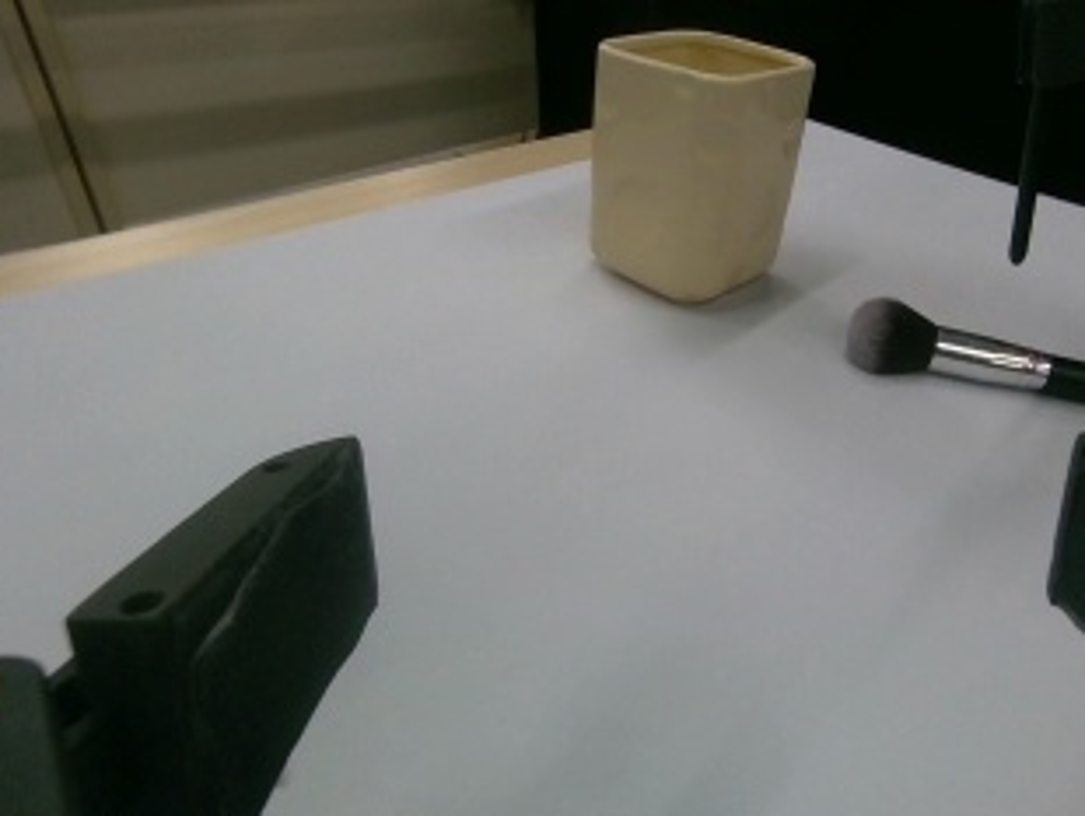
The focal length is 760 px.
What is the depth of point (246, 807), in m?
0.068
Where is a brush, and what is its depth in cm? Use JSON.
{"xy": [897, 341], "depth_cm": 33.3}
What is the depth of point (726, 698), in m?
0.206
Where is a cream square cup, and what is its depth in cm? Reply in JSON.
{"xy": [701, 92], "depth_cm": 31.1}
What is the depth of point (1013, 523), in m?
0.271
